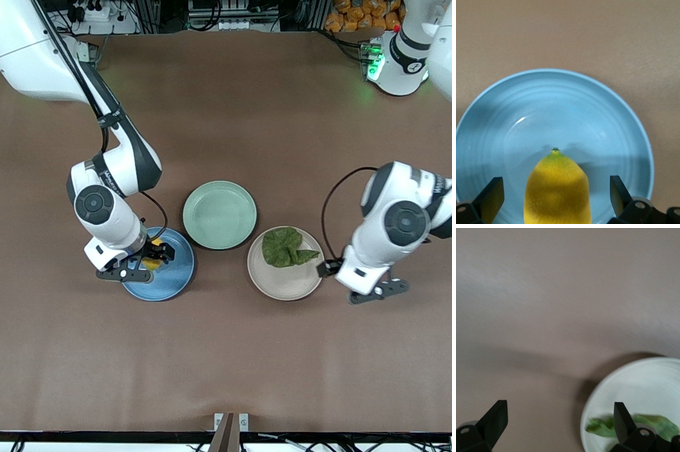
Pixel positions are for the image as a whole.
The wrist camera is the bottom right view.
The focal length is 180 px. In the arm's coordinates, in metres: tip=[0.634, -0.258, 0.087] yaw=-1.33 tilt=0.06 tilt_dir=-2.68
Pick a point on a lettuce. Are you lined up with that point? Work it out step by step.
Lettuce: pixel (601, 426)
Going straight down, the gripper lands at: (564, 376)
Gap right in the image ≈ 0.050 m
Gap up in the image ≈ -0.069 m
Image right, in the arm's axes = (cos(yaw), sin(yaw)) = (cos(-1.33), sin(-1.33)) = (0.238, -0.971)
Image up, in the arm's axes = (-sin(yaw), cos(yaw)) = (0.971, 0.238)
Move = gap right * image right + gap up * image up = 0.050 * (0.238, -0.971) + (-0.069) * (0.971, 0.238) = (-0.055, -0.065) m
New position = tip + move = (0.634, -0.258) + (-0.055, -0.065) = (0.579, -0.323) m
Distance to move = sqrt((-0.055)^2 + (-0.065)^2) = 0.085 m
Lined up (within 0.02 m)? 0.085 >= 0.02, so no
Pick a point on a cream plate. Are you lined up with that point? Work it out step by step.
Cream plate: pixel (664, 382)
Going straight down, the gripper lands at: (564, 376)
Gap right in the image ≈ 0.141 m
Gap up in the image ≈ -0.010 m
Image right, in the arm's axes = (cos(yaw), sin(yaw)) = (cos(-1.33), sin(-1.33)) = (0.238, -0.971)
Image up, in the arm's axes = (-sin(yaw), cos(yaw)) = (0.971, 0.238)
Move = gap right * image right + gap up * image up = 0.141 * (0.238, -0.971) + (-0.010) * (0.971, 0.238) = (0.024, -0.139) m
New position = tip + move = (0.634, -0.258) + (0.024, -0.139) = (0.658, -0.397) m
Distance to move = sqrt(0.024^2 + (-0.139)^2) = 0.141 m
Lined up (within 0.02 m)? 0.141 >= 0.02, so no
